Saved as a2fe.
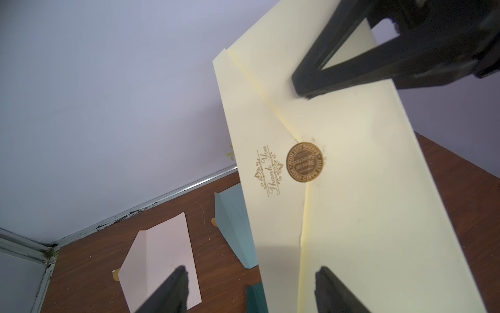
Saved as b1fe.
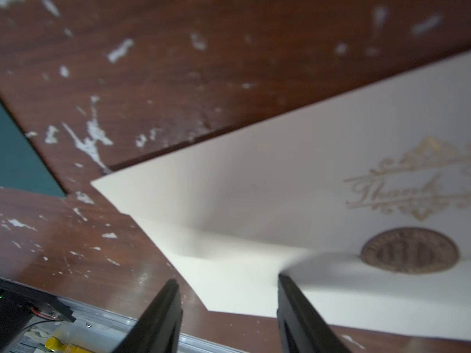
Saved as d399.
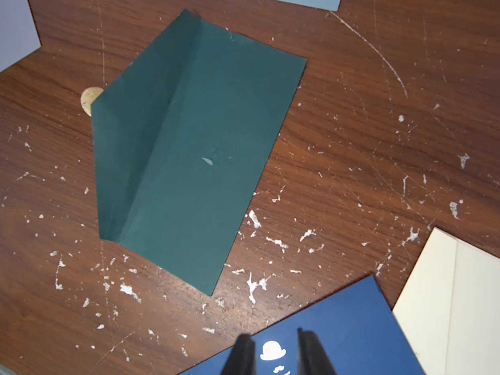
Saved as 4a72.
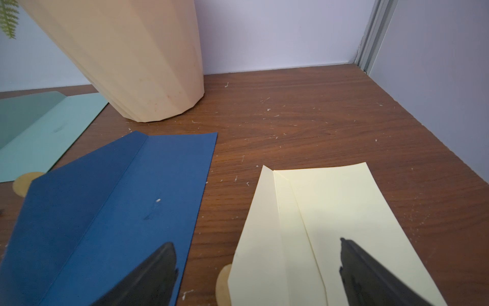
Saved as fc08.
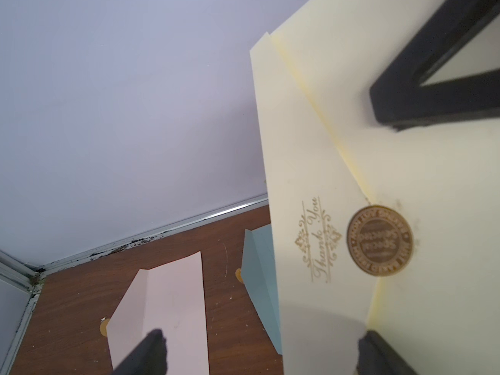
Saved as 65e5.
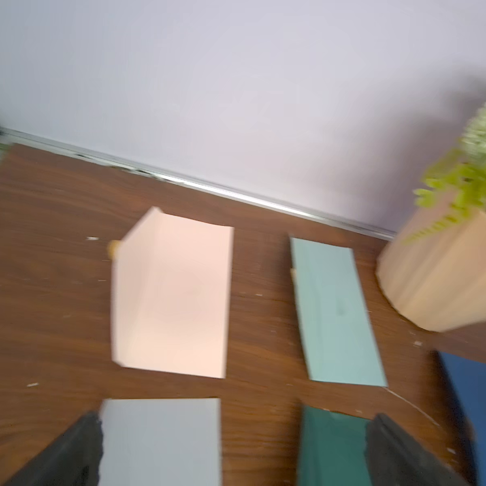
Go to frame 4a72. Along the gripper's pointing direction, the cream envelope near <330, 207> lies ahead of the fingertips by 3 in.
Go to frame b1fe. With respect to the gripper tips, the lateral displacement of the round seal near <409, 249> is 3 in right.
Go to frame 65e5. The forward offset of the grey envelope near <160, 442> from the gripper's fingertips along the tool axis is 4 in.
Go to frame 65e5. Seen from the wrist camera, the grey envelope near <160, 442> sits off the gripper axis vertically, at 7 in down.
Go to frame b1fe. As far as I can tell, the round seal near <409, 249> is 3 in from the camera.
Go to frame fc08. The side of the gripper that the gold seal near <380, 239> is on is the right.
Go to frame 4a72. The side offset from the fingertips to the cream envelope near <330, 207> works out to 4 in right.
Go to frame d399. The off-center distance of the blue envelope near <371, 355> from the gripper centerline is 4 in right.
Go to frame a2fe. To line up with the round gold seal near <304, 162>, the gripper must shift right.
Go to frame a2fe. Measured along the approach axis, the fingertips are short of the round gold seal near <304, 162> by 2 in.
